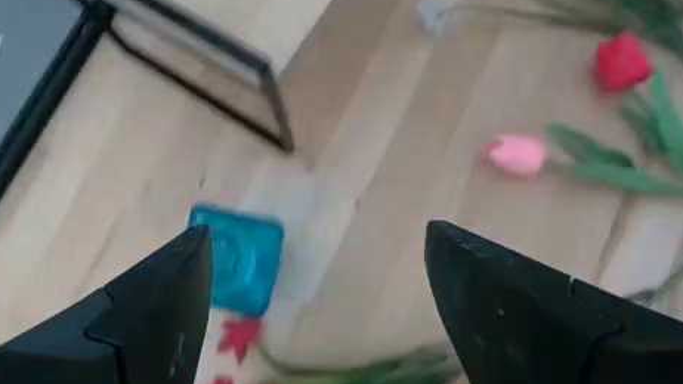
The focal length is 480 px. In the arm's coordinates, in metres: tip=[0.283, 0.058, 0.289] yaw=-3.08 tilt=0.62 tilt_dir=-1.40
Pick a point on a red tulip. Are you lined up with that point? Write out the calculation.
Red tulip: at (624, 65)
Where the gripper would land if lowered straight down: (314, 270)
Offset right in the image ≈ 0.255 m
Offset up in the image ≈ 0.158 m
Image right, in the arm's axes = (cos(yaw), sin(yaw)) = (cos(-3.08), sin(-3.08)) = (-0.998, -0.062)
Image up, in the arm's axes = (-sin(yaw), cos(yaw)) = (0.062, -0.998)
Move = offset right * image right + offset up * image up = 0.255 * (-0.998, -0.062) + 0.158 * (0.062, -0.998) = (-0.245, -0.173) m
Target = tip + move = (0.283, 0.058) + (-0.245, -0.173) = (0.038, -0.115) m
Length of the move = sqrt((-0.245)^2 + (-0.173)^2) = 0.300 m
Lined up (within 0.02 m)? 0.300 >= 0.02, so no
